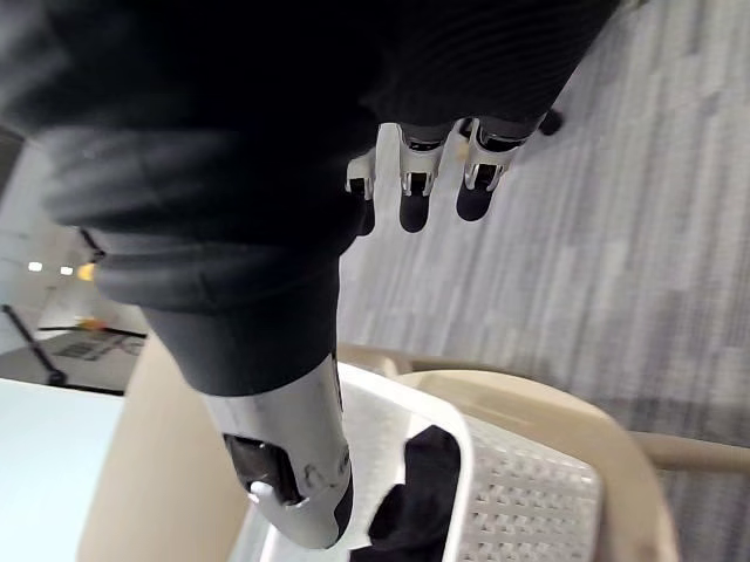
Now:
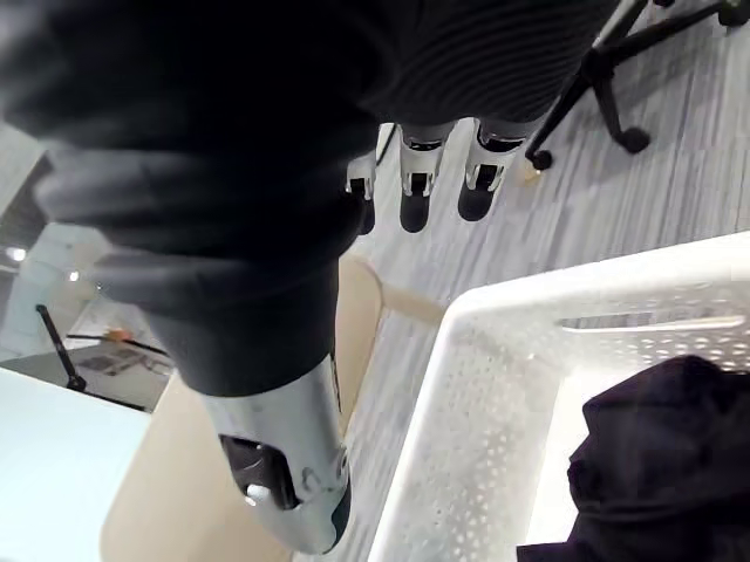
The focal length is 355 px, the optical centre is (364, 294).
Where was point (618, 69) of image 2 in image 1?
hidden
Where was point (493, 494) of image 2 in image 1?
[360, 505]
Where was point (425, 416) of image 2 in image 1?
hidden
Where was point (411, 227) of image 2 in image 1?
on the gripper
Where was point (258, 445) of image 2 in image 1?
on the gripper
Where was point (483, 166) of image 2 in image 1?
on the gripper
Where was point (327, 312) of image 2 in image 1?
on the gripper
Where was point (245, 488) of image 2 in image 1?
on the gripper
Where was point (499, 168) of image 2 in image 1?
on the gripper
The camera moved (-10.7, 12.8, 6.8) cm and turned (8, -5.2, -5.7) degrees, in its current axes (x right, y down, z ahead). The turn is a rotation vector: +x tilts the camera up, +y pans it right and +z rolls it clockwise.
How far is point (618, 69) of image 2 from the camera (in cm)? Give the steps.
Same point in image 1: hidden, so can't triangulate
Depth by eye ≈ 101.0 cm
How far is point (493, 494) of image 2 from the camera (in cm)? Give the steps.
Same point in image 1: (360, 505)
Lens distortion: small
Without the rotation = (360, 505) rotated by (-8, 5.2, 5.7) degrees = (368, 579)
Shift in x = 368 − 493 = -125 px
Pixels from centre = 368 − 364 = 4 px
Depth = (focal length × move right − pixels from centre × move ahead) / shift = (355 × (-10.7) − 4 × 6.8) / (-125) = (-3798.5 − 27.2) / (-125) = -3825.7 / (-125) = 30.6 cm
